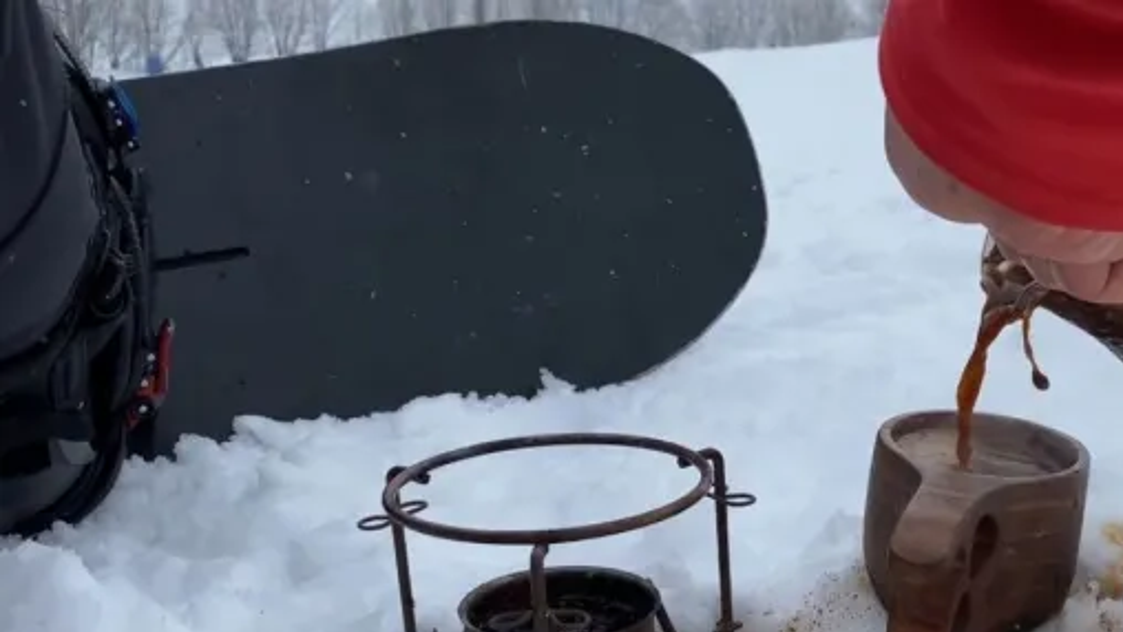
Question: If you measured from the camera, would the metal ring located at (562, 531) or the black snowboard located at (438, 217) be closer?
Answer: the metal ring

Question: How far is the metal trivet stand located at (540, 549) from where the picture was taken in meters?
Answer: 0.76m

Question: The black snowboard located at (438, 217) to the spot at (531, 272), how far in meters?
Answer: 0.06m

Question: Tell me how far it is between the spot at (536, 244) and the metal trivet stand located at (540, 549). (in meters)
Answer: 0.51m

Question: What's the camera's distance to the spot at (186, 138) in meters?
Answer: 1.16m

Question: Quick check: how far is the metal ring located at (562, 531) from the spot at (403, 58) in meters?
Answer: 0.53m

